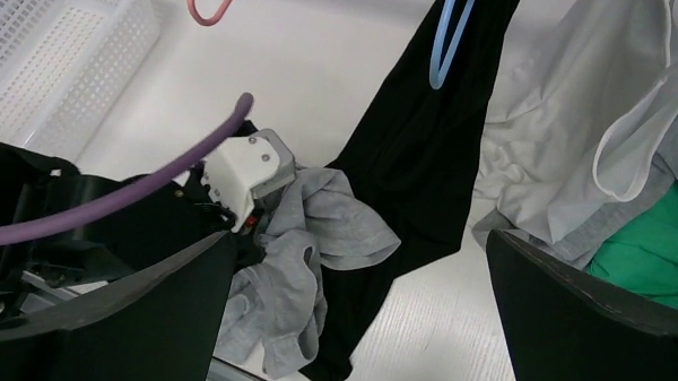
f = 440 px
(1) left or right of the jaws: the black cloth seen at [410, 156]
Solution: Right.
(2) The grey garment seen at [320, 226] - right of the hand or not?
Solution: Nope.
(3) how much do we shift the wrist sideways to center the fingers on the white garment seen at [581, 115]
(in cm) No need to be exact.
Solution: 23 centimetres to the right.
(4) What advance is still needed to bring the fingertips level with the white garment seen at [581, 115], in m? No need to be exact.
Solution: 0.27 metres.
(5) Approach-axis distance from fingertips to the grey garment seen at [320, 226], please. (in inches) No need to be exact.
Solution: 7 inches.
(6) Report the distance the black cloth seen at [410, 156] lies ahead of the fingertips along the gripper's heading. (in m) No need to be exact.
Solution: 0.21 metres.
